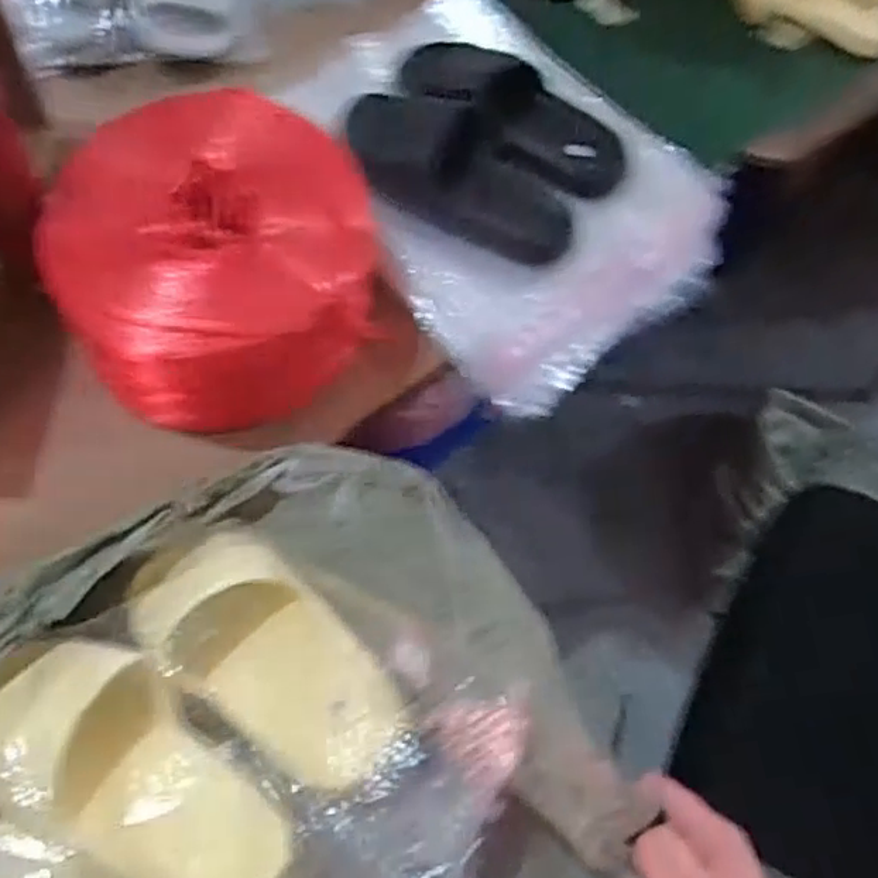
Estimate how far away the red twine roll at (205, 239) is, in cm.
71.7
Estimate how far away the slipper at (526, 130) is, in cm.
87.7
